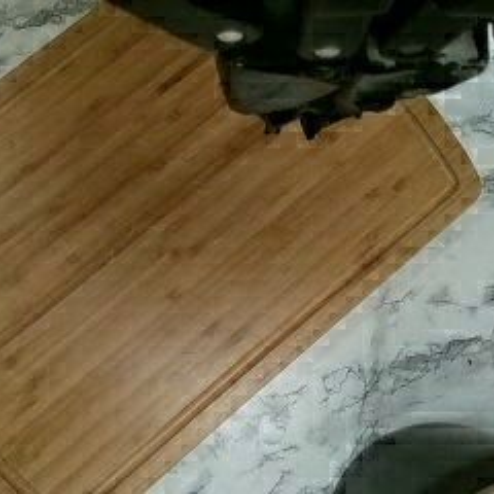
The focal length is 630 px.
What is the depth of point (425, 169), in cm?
46.3
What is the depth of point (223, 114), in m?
0.47
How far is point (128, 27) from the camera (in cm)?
48.3
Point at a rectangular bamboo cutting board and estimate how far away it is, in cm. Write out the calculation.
Position in the image: (149, 268)
Endpoints: (18, 69), (271, 380)
Span in the image = √((271 − 18)² + (380 − 69)²) = 401 px
Real span ≈ 29.4 cm
Distance from the camera = focal length × real span / span in the image = 630 × 29.4 / 401 = 46.2 cm
